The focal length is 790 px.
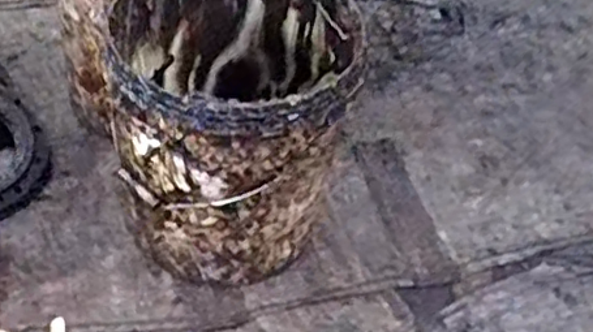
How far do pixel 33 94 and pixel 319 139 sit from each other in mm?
593

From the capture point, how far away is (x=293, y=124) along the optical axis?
82.7 centimetres

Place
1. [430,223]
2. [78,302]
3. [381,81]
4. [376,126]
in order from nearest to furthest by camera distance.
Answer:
[78,302], [430,223], [376,126], [381,81]

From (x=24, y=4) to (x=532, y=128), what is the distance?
888 mm

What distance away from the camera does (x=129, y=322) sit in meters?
0.951

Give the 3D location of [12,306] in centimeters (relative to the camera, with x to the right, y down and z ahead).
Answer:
(-34.5, 17.1, 94.5)

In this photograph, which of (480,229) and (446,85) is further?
(446,85)

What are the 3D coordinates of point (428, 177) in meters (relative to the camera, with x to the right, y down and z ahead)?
(0.190, 0.017, 1.141)

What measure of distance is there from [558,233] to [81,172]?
66.6 centimetres

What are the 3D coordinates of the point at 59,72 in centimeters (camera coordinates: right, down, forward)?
(-38.3, -15.2, 125.7)

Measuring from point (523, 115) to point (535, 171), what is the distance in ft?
0.332

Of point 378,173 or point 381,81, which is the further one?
point 381,81

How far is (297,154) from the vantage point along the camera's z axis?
2.841ft

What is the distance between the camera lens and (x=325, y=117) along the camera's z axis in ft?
2.774

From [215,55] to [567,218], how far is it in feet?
1.752

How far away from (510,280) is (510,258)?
36 mm

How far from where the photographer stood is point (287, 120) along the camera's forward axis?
2.690 ft

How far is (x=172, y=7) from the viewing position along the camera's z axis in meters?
1.005

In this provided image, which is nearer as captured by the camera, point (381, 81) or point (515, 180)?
point (515, 180)

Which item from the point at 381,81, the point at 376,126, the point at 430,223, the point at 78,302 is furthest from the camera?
the point at 381,81

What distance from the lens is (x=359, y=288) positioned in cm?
101.2

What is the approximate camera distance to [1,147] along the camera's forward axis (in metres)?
1.127

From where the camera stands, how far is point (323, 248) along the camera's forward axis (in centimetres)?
104.8
